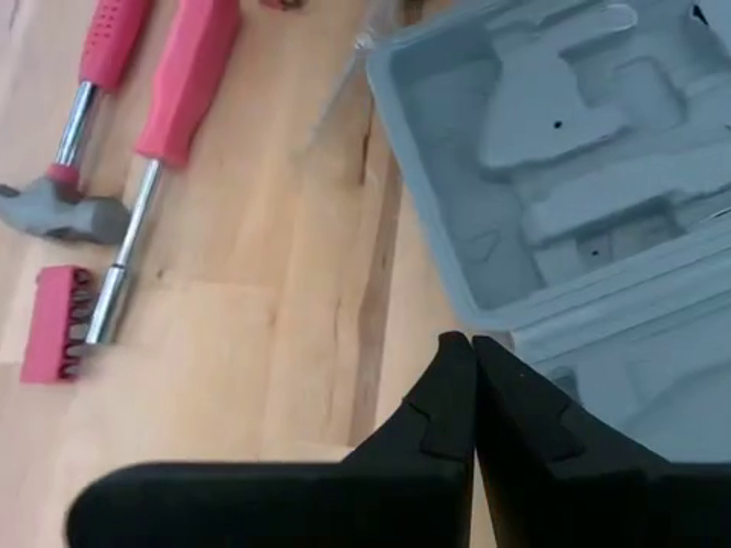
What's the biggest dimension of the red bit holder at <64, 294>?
around 4.8 cm
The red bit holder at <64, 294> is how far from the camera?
It's roughly 20.6 cm from the lens.
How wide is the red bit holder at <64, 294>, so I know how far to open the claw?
My estimate is 2.2 cm.
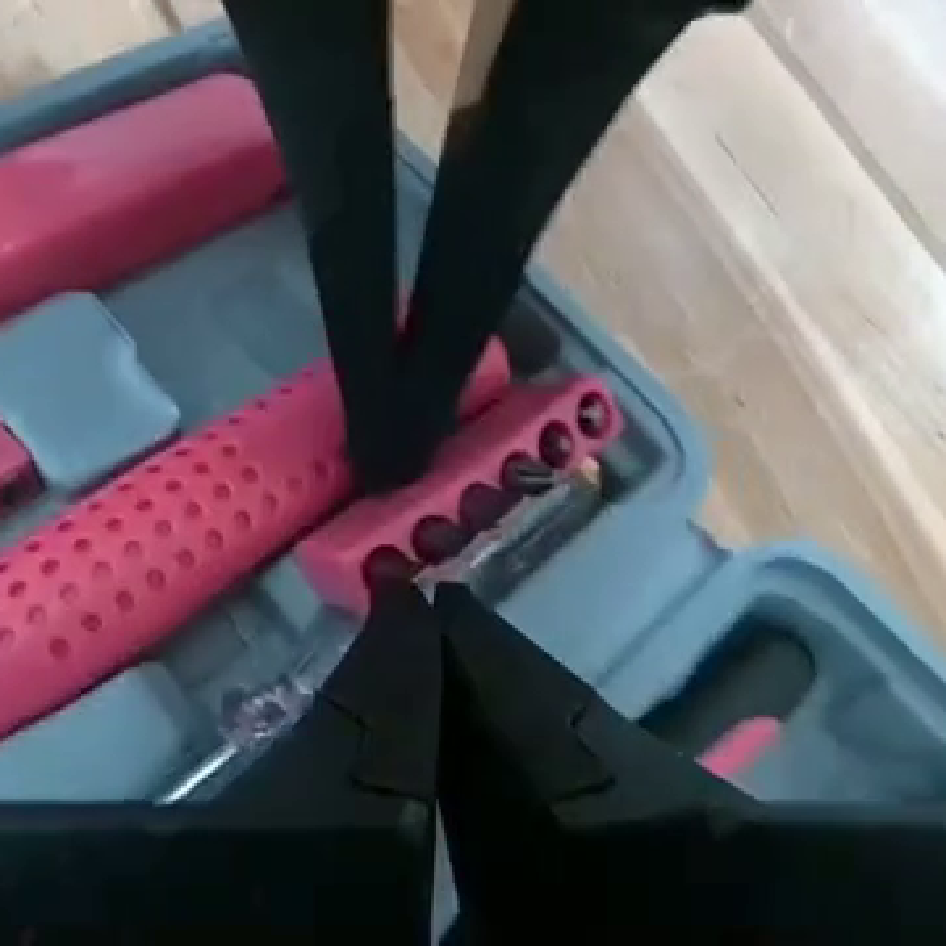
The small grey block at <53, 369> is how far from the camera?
It's roughly 12.1 cm from the lens.
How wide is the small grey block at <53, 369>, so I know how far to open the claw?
My estimate is 2.1 cm.
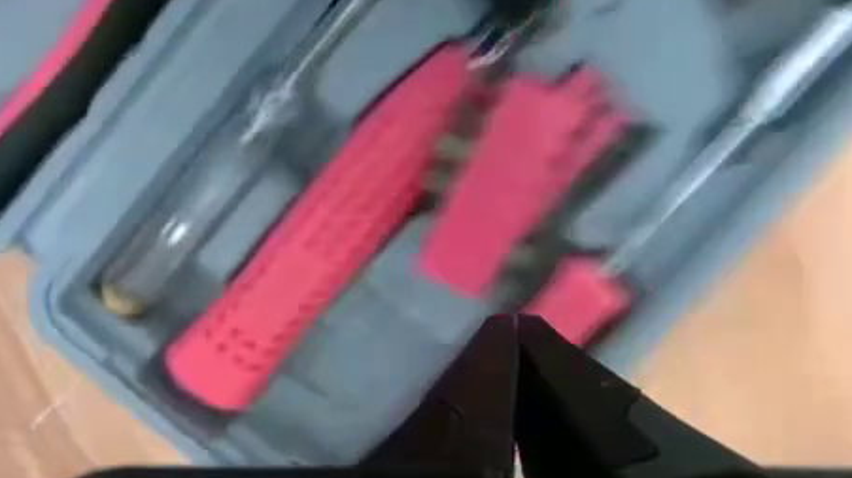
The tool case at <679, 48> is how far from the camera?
It's roughly 14.5 cm from the lens.
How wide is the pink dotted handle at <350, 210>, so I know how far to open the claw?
My estimate is 2.2 cm.
